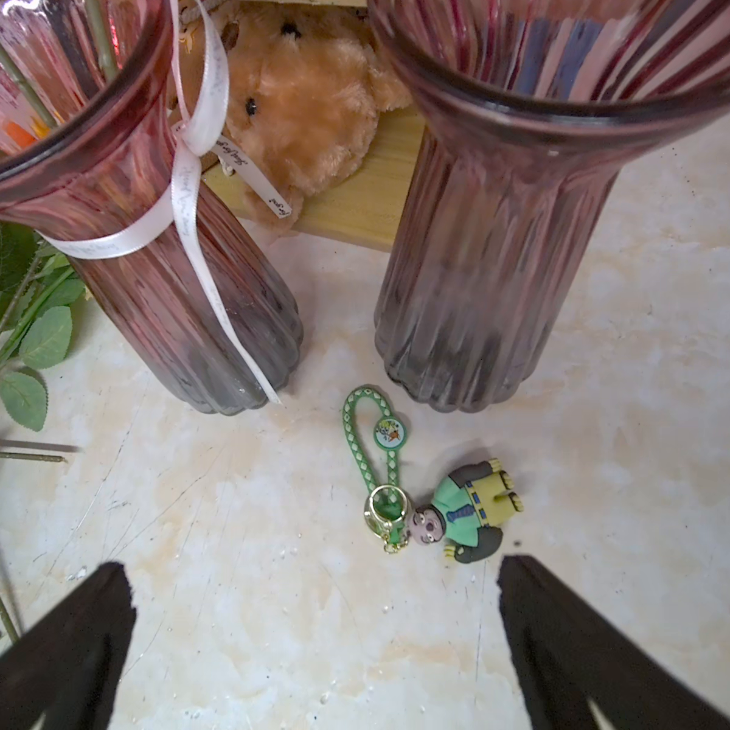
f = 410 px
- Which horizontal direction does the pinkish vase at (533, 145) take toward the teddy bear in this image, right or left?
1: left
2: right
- 1
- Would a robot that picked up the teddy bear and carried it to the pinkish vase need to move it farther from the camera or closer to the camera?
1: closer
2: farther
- 1
